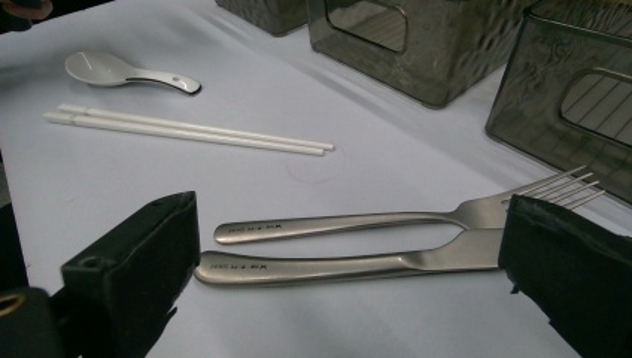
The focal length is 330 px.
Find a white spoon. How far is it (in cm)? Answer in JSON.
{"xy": [96, 67], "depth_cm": 29.7}
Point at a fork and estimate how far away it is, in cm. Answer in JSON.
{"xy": [479, 212], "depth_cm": 17.2}
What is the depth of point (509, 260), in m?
0.081
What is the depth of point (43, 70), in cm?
33.9
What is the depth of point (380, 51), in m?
0.240
